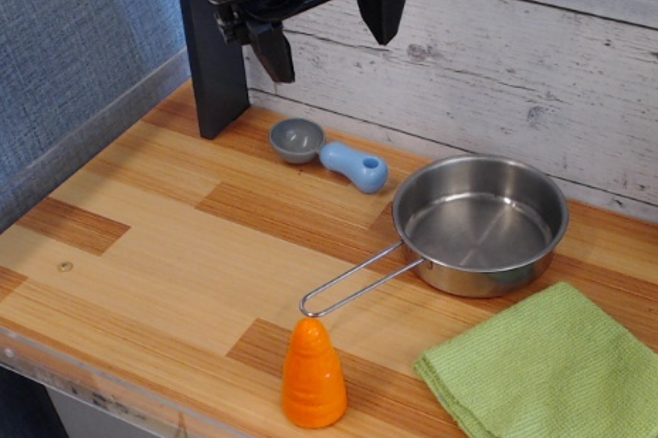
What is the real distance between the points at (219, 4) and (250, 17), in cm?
1.8
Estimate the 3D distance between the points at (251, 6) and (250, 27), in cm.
0.9
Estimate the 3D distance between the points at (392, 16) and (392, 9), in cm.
0.6
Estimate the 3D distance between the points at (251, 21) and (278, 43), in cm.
1.7
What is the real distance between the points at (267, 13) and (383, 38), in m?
0.070
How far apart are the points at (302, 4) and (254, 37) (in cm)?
2.9
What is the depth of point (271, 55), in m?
0.402
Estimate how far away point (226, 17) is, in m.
0.383
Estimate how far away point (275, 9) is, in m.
0.390
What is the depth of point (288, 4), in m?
0.392
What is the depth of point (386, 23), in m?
0.425
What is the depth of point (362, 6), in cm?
44.4
